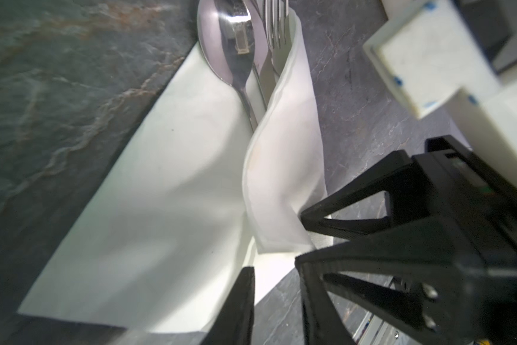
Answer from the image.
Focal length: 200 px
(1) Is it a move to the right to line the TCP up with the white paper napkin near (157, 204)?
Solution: no
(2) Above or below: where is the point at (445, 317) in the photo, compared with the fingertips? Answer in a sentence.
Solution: In the photo, the point at (445, 317) is below the fingertips.
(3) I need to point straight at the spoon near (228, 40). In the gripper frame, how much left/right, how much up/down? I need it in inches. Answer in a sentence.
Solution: To line the gripper up with the spoon near (228, 40) in its own frame, it should move 1.0 in left and 3.8 in up.
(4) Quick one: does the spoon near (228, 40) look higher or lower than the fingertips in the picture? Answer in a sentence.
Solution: The spoon near (228, 40) is higher in the picture.
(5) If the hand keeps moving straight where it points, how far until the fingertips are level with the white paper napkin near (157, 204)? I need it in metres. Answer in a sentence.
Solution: The axial distance from the jaws to the white paper napkin near (157, 204) is 0.022 m.
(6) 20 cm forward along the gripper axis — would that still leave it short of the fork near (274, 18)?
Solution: no
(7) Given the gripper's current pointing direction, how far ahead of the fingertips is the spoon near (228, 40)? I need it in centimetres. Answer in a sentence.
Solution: In the pointing direction, the distance still to close between the jaws and the spoon near (228, 40) is 7.9 cm.
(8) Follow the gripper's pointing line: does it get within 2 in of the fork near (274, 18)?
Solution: no
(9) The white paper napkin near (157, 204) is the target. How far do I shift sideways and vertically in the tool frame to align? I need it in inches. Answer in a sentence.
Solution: The in-plane displacement from the gripper axis to the white paper napkin near (157, 204) amounts to 2.3 in left and 1.0 in up.
